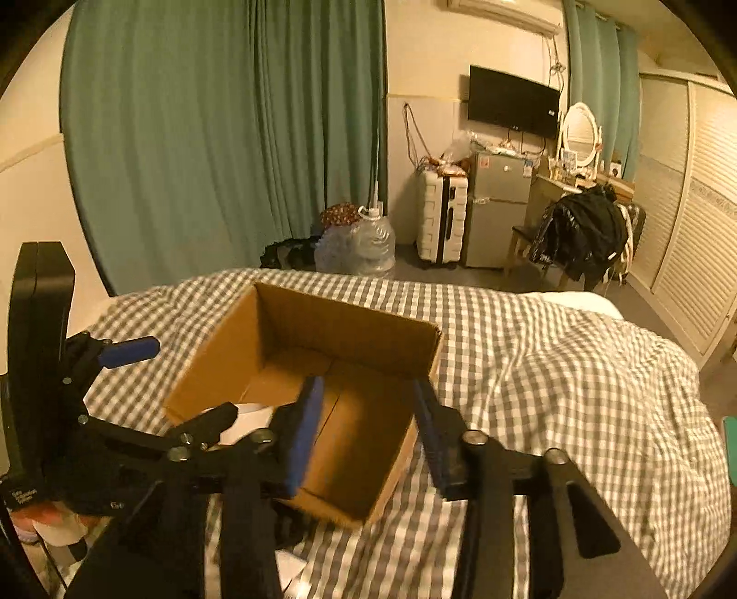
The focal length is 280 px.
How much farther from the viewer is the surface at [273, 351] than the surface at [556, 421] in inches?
approximately 5.6 inches
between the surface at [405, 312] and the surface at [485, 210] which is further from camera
the surface at [485, 210]
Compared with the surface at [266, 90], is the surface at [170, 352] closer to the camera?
yep
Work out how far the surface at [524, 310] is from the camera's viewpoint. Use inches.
approximately 16.0 inches
